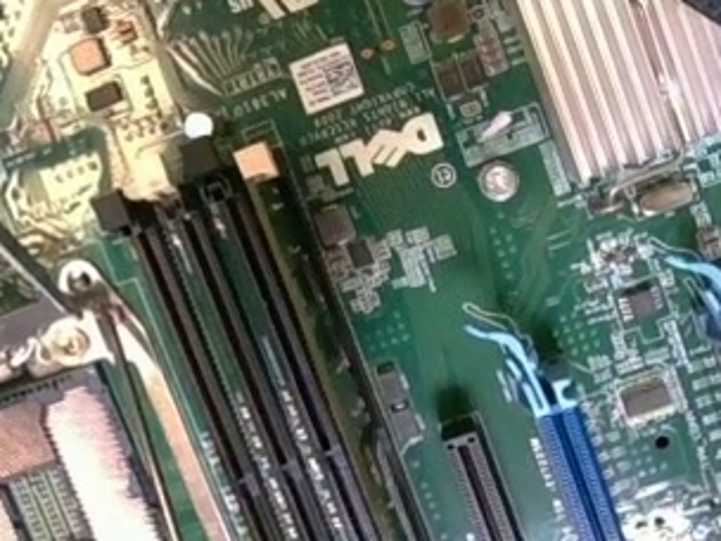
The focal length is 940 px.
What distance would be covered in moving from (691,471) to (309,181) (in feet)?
0.342

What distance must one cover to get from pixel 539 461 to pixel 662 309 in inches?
1.67

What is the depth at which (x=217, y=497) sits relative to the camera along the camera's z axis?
0.212 metres

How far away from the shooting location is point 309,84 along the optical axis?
0.646 feet

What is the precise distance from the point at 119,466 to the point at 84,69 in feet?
0.291

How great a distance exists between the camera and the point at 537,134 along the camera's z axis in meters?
0.197

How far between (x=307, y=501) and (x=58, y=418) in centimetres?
5.9

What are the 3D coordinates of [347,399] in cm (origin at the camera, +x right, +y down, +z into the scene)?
(-0.3, 2.8, 20.5)

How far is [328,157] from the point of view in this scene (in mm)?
200

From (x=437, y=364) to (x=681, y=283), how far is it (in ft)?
0.178

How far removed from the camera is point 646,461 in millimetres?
207

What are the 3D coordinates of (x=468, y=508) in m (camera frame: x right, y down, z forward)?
(0.024, 0.053, 0.209)

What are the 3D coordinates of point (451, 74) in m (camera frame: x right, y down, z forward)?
(0.019, -0.041, 0.195)

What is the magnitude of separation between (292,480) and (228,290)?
45 mm

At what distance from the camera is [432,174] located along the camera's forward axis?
19.9 cm

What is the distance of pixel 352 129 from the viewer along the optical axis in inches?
7.81

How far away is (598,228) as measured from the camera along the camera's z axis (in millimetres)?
199

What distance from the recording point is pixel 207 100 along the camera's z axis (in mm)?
199
